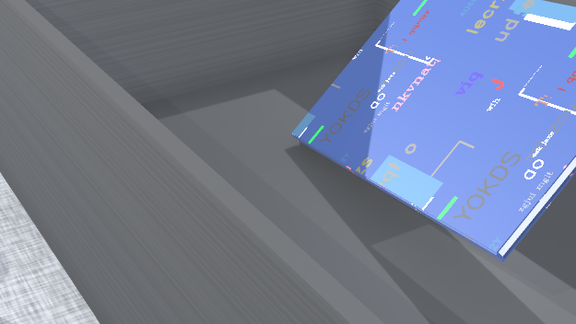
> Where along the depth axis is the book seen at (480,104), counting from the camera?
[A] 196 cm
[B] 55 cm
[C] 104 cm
[B]
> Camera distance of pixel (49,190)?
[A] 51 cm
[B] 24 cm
[A]
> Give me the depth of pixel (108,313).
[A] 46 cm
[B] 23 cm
[A]
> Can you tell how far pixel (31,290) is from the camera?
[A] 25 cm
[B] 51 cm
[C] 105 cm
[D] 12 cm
[B]
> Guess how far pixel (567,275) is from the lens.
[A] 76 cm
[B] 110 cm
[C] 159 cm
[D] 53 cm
[D]
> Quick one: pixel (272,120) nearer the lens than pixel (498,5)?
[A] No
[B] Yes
[A]
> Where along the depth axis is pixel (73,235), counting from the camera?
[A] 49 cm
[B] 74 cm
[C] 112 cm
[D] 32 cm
[A]
